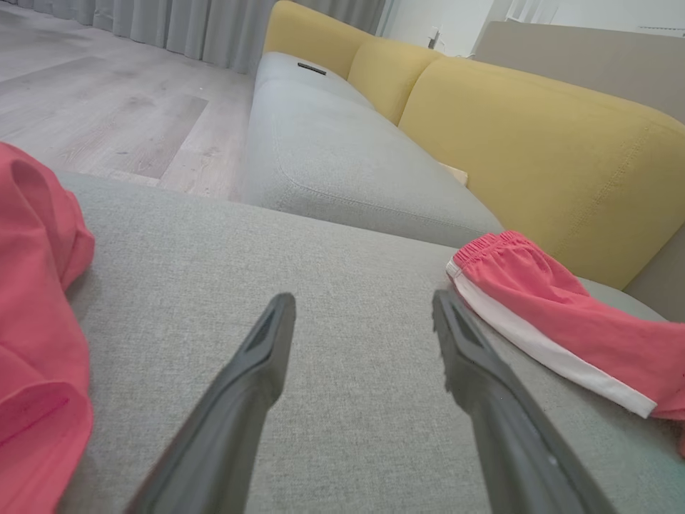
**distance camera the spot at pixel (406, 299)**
12.3 inches

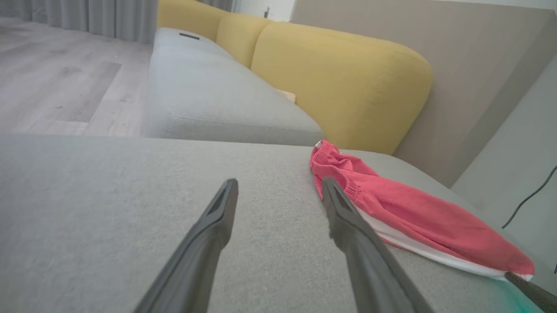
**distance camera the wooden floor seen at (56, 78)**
48.8 inches

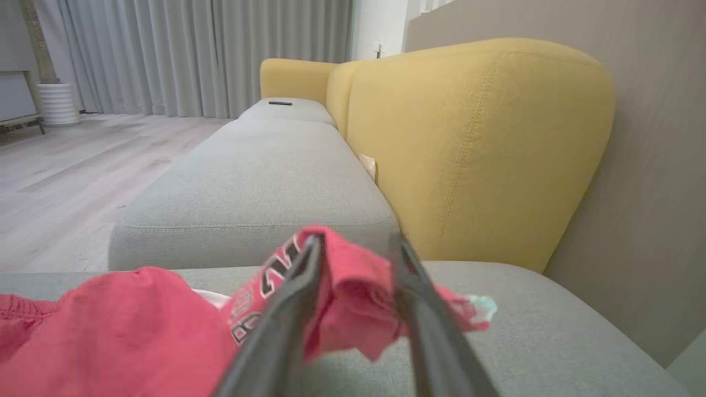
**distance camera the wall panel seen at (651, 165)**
16.5 inches

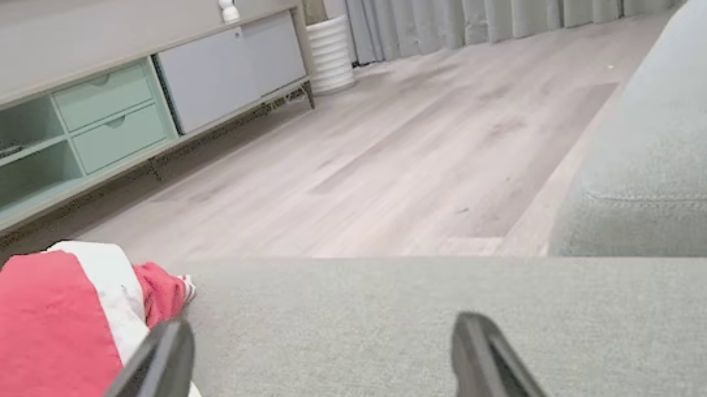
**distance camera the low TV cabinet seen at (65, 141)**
85.4 inches

